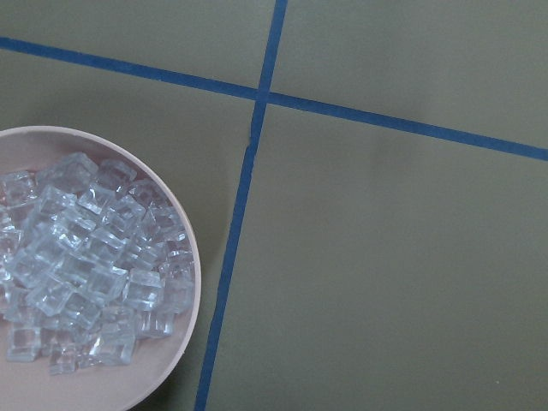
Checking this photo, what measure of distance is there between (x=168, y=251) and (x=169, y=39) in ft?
0.60

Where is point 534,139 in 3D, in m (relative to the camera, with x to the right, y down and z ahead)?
(0.232, -0.058, 0.353)

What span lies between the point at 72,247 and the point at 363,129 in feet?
0.84

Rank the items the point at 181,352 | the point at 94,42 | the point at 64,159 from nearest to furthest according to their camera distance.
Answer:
the point at 181,352, the point at 64,159, the point at 94,42

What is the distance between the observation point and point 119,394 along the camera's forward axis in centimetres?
28.8

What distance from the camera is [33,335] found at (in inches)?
12.10

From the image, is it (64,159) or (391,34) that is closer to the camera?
(64,159)

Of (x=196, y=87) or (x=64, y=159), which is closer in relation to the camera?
(x=64, y=159)

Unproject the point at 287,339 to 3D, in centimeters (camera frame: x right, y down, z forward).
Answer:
(1.1, 12.3, 36.0)

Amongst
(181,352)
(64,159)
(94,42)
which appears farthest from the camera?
(94,42)

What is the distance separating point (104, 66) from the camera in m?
0.34

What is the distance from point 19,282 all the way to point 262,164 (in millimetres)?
211

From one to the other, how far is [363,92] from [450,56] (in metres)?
0.08

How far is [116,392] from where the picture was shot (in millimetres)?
292

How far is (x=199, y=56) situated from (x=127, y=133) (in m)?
0.09

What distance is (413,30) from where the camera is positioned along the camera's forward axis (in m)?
0.34

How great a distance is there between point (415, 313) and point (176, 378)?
22.5cm

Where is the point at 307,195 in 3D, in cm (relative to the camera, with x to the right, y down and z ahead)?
(2.9, -0.8, 35.3)

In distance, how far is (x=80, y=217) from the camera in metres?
0.29

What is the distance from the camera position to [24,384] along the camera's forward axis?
0.985ft

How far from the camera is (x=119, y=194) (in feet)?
0.98

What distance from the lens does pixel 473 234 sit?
0.36 m
